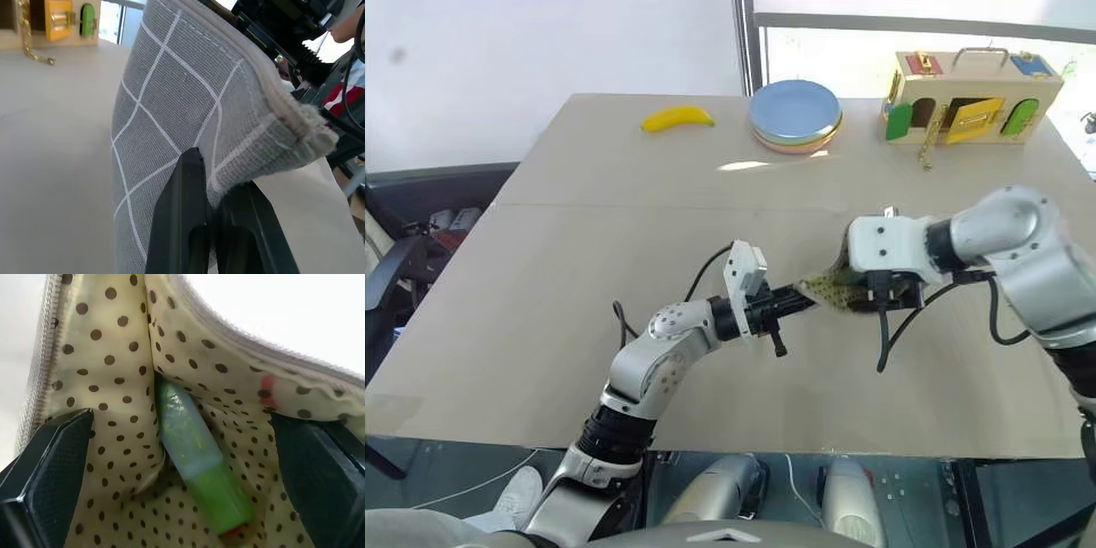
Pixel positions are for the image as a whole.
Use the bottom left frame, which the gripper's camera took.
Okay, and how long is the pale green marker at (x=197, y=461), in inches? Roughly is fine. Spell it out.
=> Three inches.
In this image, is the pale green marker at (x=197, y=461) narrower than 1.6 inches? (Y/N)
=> Y.
